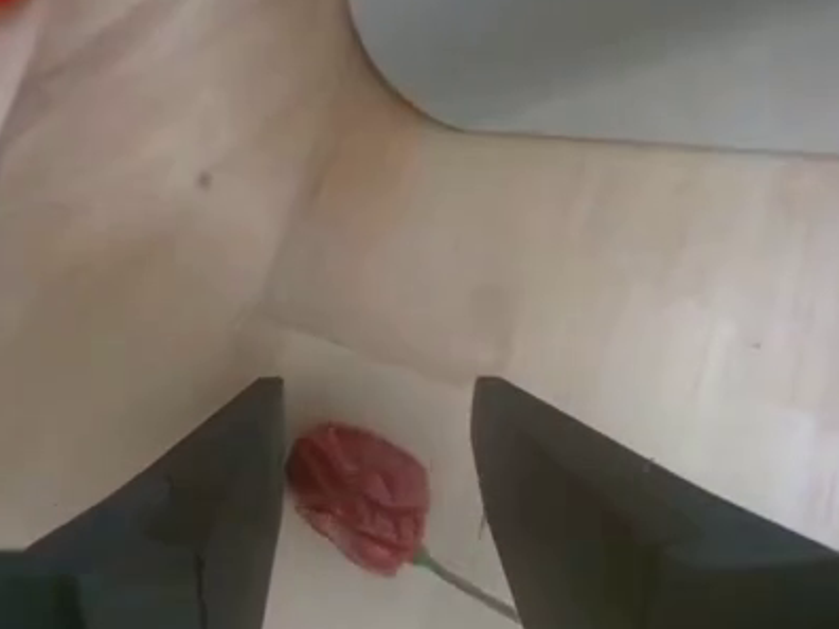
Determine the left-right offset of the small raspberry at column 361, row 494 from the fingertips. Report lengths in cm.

0.4 to the left

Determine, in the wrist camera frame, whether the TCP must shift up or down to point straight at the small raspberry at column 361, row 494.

down

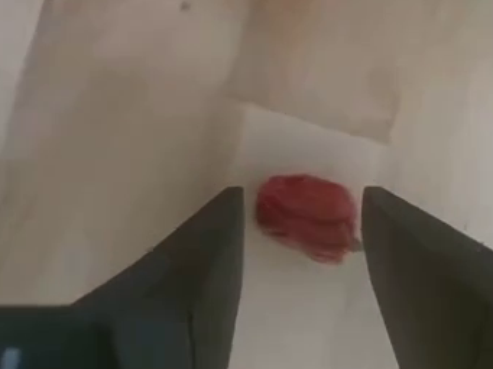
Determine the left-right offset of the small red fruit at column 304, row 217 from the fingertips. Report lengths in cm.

0.1 to the left

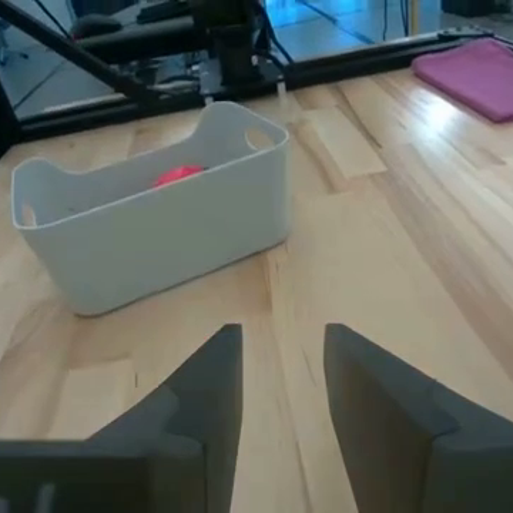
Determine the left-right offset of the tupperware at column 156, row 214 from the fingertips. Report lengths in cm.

6.9 to the left

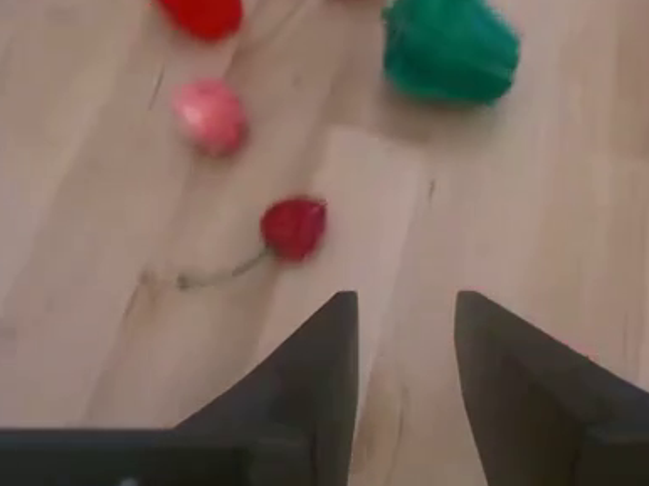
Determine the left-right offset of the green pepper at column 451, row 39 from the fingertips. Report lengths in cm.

2.1 to the right

